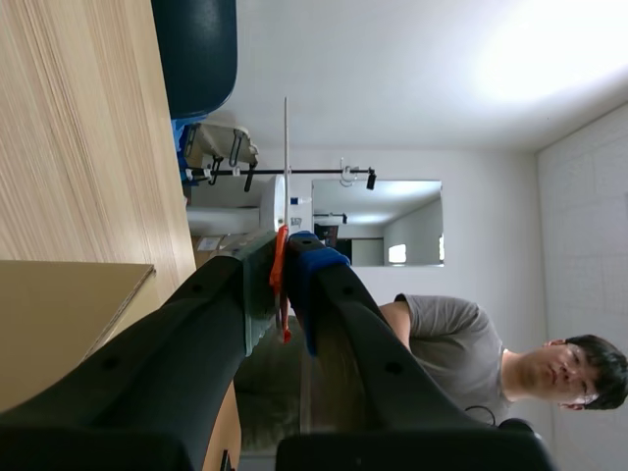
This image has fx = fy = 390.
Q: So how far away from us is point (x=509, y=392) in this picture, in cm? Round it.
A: From the lens, point (x=509, y=392) is about 96 cm away.
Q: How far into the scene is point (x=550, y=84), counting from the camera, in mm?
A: The z-distance from the camera to point (x=550, y=84) is 1636 mm.
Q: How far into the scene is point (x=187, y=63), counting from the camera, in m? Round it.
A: Point (x=187, y=63) is at a depth of 0.50 m.
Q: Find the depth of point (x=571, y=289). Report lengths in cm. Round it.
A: In camera coordinates, point (x=571, y=289) has a depth of 212 cm.
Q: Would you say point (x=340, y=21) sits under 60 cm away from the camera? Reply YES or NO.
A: NO
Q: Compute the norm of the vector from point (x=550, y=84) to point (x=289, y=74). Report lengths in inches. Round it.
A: distance from point (x=550, y=84) to point (x=289, y=74) is roughly 44 in
